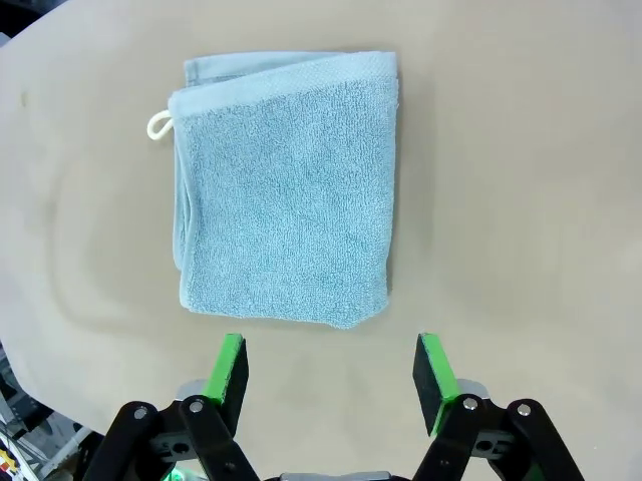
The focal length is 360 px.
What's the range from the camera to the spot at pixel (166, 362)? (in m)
0.355 meters or so.
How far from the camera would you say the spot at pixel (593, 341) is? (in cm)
Around 24.2 centimeters.
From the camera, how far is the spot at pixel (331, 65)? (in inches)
8.6 inches.
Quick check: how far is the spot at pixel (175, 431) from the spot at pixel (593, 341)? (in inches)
It comes to 12.4 inches.
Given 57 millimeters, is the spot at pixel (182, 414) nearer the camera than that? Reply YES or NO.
NO.
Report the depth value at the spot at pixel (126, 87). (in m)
0.274 meters, roughly.
